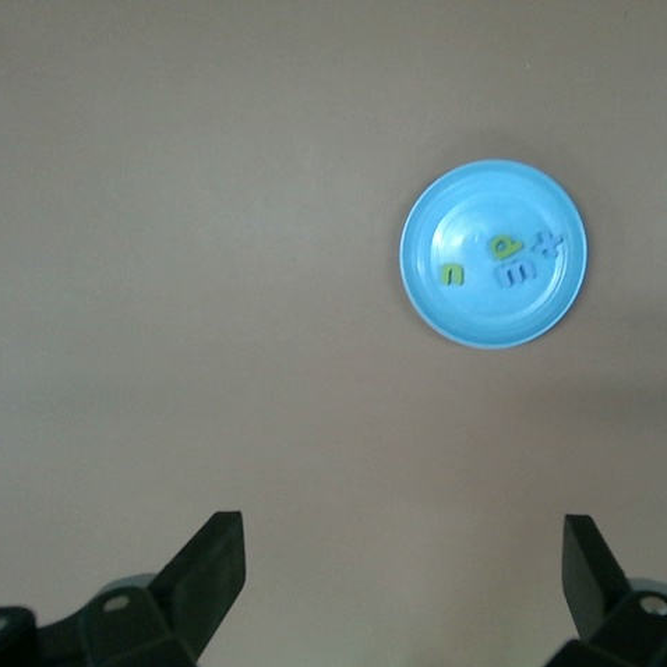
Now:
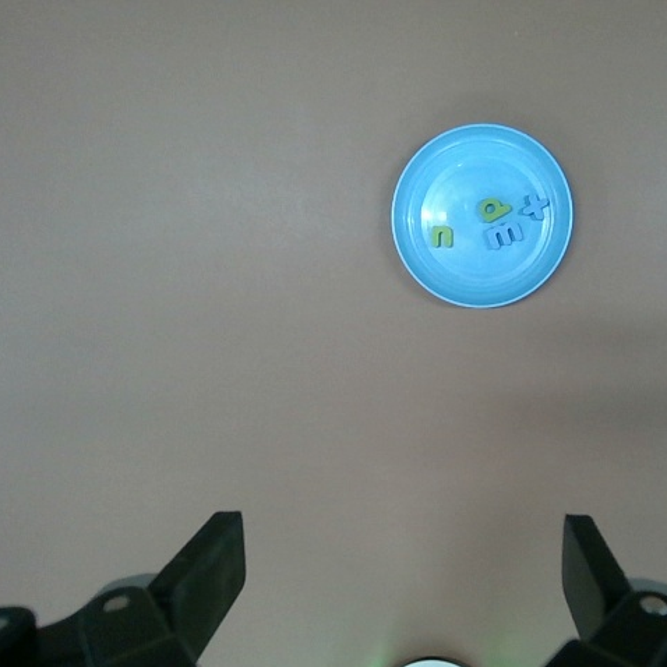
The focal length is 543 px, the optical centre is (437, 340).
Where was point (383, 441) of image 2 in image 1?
[391, 479]
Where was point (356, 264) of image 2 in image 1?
[365, 300]
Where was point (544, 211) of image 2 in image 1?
[558, 248]
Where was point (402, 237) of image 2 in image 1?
[411, 274]
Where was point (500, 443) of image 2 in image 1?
[511, 483]
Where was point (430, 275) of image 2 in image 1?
[439, 313]
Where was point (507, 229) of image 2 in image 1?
[518, 267]
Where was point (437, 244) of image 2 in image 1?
[447, 282]
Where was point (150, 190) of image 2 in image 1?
[162, 225]
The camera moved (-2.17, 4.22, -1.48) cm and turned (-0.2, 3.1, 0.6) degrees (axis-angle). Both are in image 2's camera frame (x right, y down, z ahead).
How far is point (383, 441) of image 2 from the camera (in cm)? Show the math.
In image 1: (391, 479)
Lens distortion: small
Without the rotation = (391, 479) rotated by (0.2, -3.1, -0.6) degrees = (363, 478)
Parallax in y = 478 - 441 = 37 px
Pixels from centre = 478 - 340 = 138 px
Depth = (focal length × move down - pixels from centre × move ahead) / parallax = (543 × 4.22 - 138 × (-1.48)) / 37 = (2291.46 - (-204.24)) / 37 = 2495.7 / 37 = 67.5 cm
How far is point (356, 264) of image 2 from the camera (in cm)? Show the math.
In image 1: (365, 300)
Lens distortion: small
Without the rotation = (365, 300) rotated by (0.2, -3.1, -0.6) degrees = (334, 299)
Parallax in y = 299 - 264 = 35 px
Pixels from centre = 299 - 340 = -41 px
Depth = (focal length × move down - pixels from centre × move ahead) / parallax = (543 × 4.22 - (-41) × (-1.48)) / 35 = (2291.46 - 60.68) / 35 = 2230.78 / 35 = 63.7 cm
